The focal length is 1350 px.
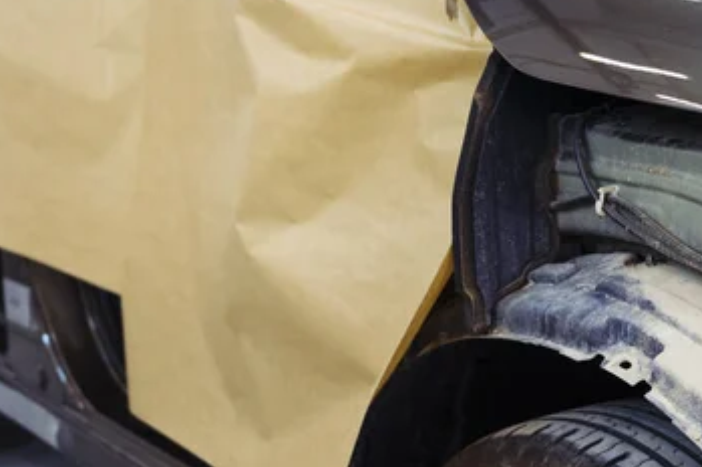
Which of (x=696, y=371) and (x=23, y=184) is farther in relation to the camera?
(x=23, y=184)

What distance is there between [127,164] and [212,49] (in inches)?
11.7

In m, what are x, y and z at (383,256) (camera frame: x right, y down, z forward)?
(0.04, 0.03, 1.65)

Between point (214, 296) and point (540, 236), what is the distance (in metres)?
0.50

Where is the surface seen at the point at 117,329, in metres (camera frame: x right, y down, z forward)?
(-0.44, 0.18, 2.60)

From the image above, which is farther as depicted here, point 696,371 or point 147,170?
point 147,170

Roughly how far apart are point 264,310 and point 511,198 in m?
0.40

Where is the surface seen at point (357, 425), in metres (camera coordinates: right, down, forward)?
(0.01, 0.24, 1.70)

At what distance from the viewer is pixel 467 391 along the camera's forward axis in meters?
1.79

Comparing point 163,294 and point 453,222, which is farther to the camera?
point 163,294

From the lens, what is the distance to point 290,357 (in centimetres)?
179

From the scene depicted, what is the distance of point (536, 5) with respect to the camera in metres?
1.45

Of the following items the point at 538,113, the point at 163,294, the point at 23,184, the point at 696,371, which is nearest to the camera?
the point at 696,371

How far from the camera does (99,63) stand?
2183mm

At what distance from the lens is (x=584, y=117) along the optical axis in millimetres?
1604

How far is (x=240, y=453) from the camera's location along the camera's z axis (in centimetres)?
191

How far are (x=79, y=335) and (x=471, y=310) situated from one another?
1.20 m

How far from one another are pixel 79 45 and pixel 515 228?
37.0 inches

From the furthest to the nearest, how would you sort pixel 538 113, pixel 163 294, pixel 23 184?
pixel 23 184
pixel 163 294
pixel 538 113

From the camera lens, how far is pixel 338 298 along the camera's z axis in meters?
1.70

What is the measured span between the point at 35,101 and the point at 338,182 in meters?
0.84

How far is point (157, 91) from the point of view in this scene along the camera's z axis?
2047 millimetres

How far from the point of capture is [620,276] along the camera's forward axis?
1.52 meters
